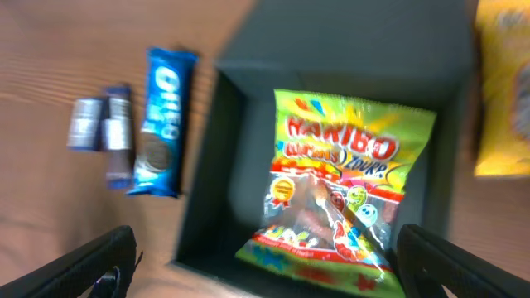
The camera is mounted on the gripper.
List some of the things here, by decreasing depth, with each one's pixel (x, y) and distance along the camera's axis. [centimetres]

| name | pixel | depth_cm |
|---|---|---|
| small chocolate bar | [88, 114] | 37.1 |
| small chocolate bar | [118, 144] | 34.1 |
| blue Oreo packet | [157, 166] | 30.0 |
| Haribo candy bag | [340, 166] | 24.6 |
| yellow snack bag | [503, 26] | 22.5 |
| black box | [414, 53] | 19.5 |

